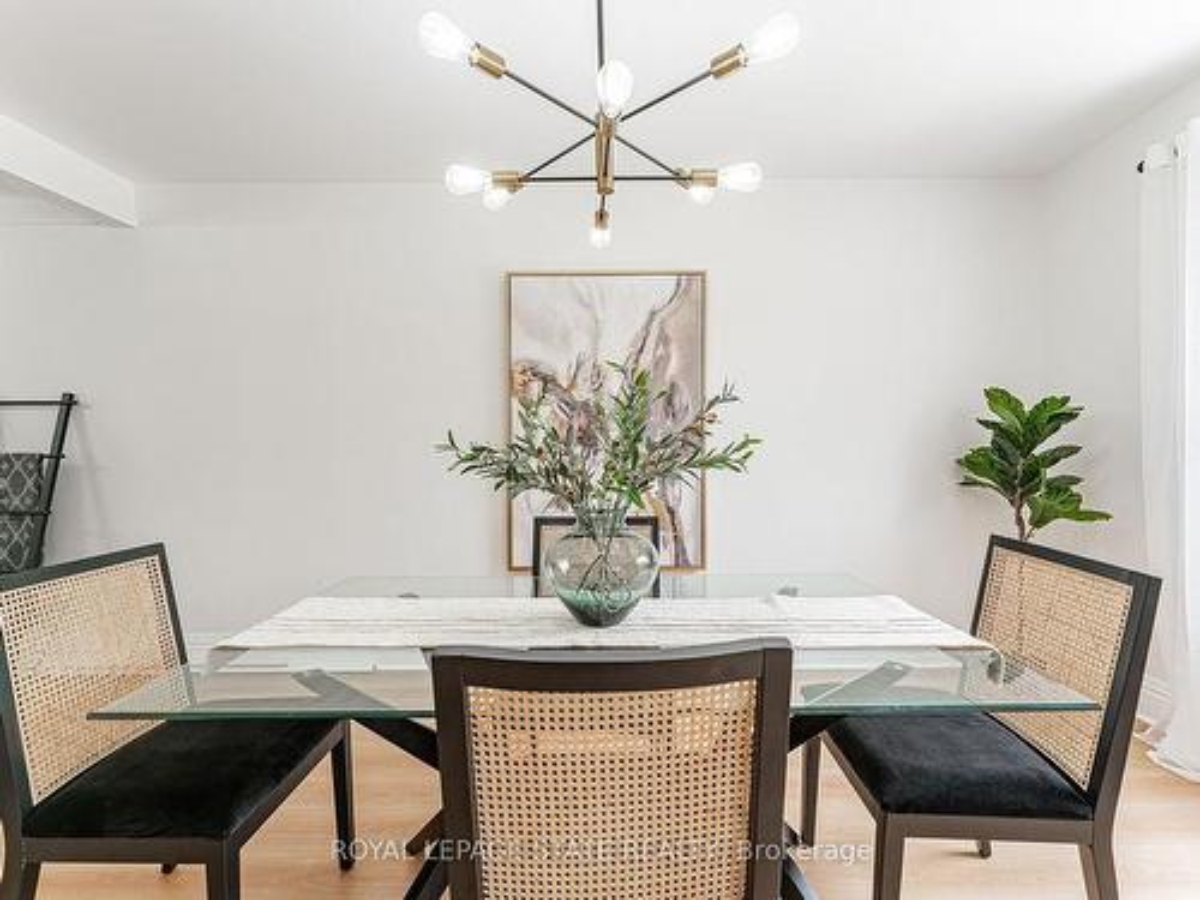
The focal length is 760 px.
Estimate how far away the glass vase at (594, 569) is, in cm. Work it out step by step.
Edge pixels: (566, 609), (642, 533)
Actual size ≈ 25.2 cm
Size in pixels = sqrt((642 - 566)^2 + (609 - 533)^2) = 107 px
Distance from the camera = focal length * actual size / size in pixels = 760 * 25.2 / 107 = 179.0 cm
